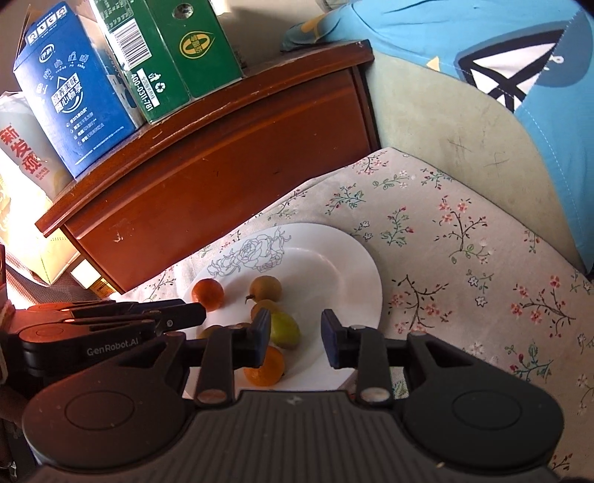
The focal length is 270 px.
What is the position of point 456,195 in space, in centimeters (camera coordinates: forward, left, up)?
(24.1, -16.5, 5.4)

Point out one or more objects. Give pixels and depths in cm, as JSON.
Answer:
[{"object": "floral cloth", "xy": [464, 260], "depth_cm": 19.9}]

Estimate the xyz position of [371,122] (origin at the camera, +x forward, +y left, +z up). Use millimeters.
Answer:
(351, -111, 180)

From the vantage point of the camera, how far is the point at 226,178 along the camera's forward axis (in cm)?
32.9

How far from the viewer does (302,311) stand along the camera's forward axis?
23.0cm

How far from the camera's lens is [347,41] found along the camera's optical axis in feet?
0.936

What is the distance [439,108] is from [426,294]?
0.187m

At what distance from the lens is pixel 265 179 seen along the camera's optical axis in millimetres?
348

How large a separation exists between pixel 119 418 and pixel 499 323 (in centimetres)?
21.6

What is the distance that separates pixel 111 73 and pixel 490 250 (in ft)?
1.694

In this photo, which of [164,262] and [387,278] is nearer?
[387,278]

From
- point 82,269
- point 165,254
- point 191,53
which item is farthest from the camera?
point 82,269

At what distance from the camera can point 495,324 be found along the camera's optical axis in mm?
153

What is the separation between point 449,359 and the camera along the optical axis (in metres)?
0.070

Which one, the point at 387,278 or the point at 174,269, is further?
the point at 174,269

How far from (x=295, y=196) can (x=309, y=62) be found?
171mm

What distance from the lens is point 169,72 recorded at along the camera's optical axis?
8.55 inches

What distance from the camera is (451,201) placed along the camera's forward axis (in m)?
0.242
